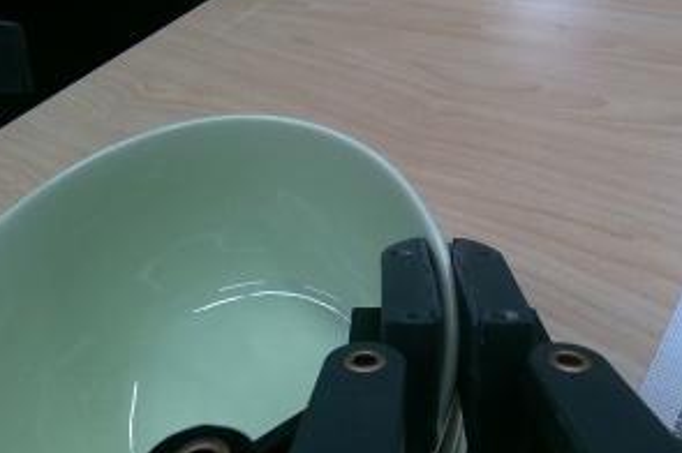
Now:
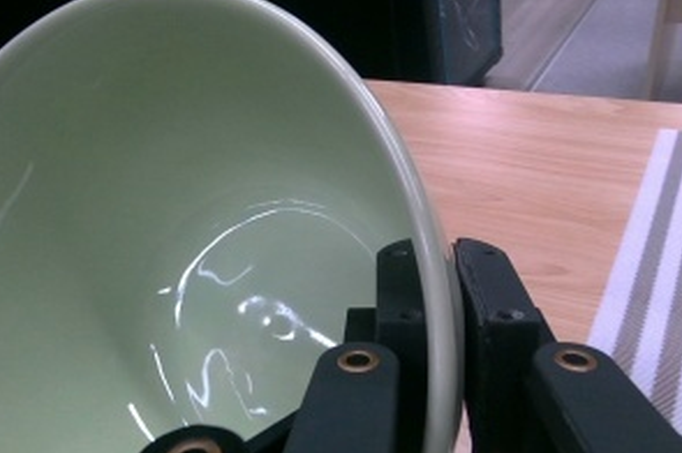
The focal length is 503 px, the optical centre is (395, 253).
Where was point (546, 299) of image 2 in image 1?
[670, 150]
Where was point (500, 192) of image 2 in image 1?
[612, 38]
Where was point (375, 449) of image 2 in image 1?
on the gripper
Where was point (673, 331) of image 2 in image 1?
out of view
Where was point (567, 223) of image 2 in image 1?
out of view
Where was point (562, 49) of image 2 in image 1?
out of view
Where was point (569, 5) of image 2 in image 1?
out of view
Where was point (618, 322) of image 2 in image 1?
out of view
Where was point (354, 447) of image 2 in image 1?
on the gripper
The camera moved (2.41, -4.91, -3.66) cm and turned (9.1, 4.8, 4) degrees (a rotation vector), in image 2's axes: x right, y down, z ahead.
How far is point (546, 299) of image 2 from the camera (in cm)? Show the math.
Match in image 1: (670, 150)
Lens distortion: small
With the camera's turn undone = (670, 150) rotated by (-9.1, -4.8, -4) degrees = (608, 217)
Parallax in y = 217 - 299 = -82 px
Pixels from centre = 217 - 253 = -36 px
Depth = (focal length × move down - pixels from centre × move ahead) / parallax = (503 × (-4.91) - (-36) × (-3.66)) / (-82) = (-2469.73 - 131.76) / (-82) = -2601.49 / (-82) = 31.7 cm
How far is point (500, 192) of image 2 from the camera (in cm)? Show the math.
Match in image 1: (612, 38)
Lens distortion: small
With the camera's turn undone = (612, 38) rotated by (-9.1, -4.8, -4) degrees = (542, 120)
Parallax in y = 120 - 192 = -72 px
Pixels from centre = 120 - 253 = -133 px
Depth = (focal length × move down - pixels from centre × move ahead) / parallax = (503 × (-4.91) - (-133) × (-3.66)) / (-72) = (-2469.73 - 486.78) / (-72) = -2956.51 / (-72) = 41.1 cm
